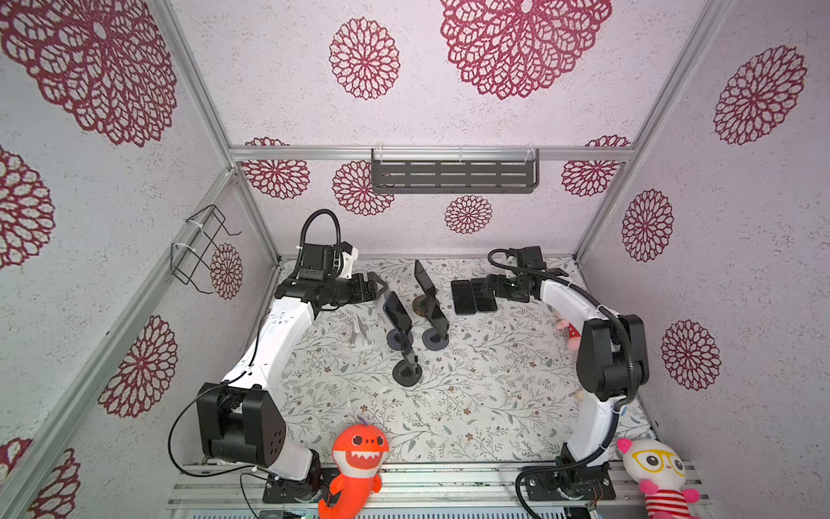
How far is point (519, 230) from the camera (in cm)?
120.4
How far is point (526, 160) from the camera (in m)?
0.951
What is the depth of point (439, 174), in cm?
95.4
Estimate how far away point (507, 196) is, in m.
1.095
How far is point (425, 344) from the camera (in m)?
0.997
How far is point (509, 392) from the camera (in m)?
0.907
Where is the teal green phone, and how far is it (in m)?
(464, 301), 1.100 m
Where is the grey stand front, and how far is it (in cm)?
(406, 373), 90.3 cm
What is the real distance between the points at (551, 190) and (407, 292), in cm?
59.5
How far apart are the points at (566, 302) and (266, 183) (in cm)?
95.0
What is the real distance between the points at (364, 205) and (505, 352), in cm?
67.4
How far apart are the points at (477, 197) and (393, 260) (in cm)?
38.6
